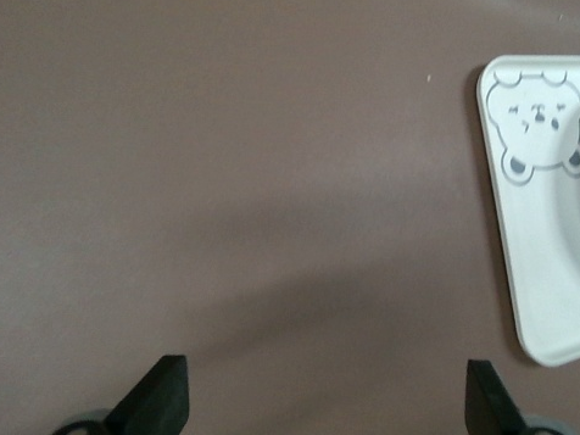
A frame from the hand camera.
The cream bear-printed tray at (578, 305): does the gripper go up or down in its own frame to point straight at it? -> down
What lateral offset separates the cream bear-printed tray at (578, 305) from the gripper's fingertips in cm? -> right 20.9
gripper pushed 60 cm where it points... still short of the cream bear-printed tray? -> no
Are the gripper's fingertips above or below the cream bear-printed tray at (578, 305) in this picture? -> below
